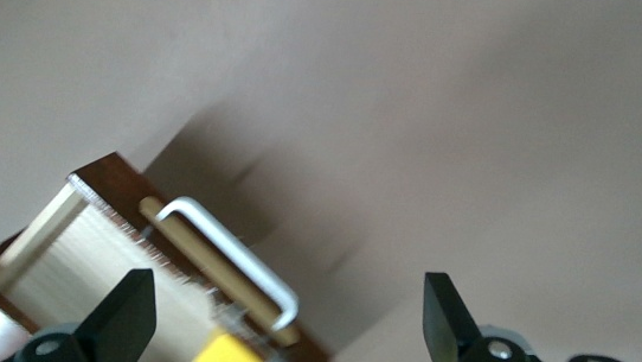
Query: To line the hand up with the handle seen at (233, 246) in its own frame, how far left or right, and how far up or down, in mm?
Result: 73 mm left / 95 mm down
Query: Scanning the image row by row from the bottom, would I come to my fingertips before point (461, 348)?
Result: no
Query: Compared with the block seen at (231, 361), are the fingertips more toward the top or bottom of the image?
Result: top
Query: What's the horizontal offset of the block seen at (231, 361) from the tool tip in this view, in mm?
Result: 76 mm left
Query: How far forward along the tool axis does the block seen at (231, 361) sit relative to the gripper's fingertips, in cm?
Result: 25.7 cm
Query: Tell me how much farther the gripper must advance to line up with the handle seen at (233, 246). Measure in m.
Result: 0.267 m
